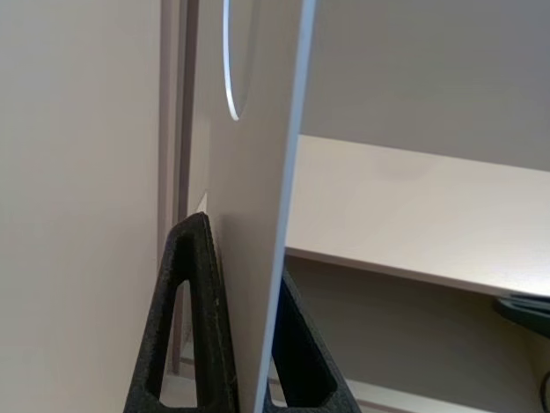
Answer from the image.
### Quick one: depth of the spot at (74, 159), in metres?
0.579m, roughly.

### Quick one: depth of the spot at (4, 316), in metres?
0.468m, roughly.

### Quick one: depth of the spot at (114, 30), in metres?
0.648m, roughly.

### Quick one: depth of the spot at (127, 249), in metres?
0.800m, roughly.

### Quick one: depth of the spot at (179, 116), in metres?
0.911m, roughly.

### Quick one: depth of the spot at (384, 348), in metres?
1.230m, roughly.

